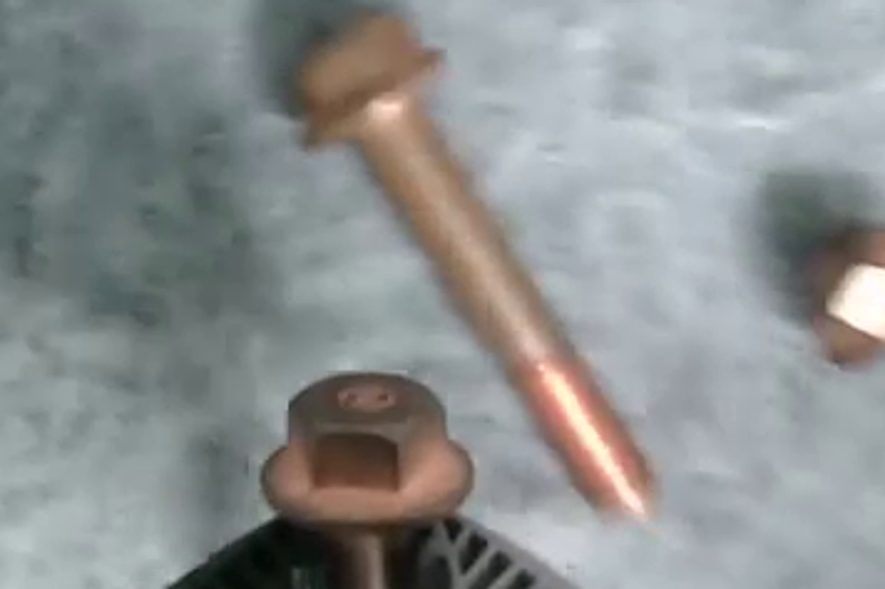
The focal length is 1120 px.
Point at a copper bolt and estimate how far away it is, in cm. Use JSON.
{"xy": [361, 83], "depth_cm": 13.3}
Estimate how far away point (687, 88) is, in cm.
14.6
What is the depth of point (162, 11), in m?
0.14
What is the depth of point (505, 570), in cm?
11.0
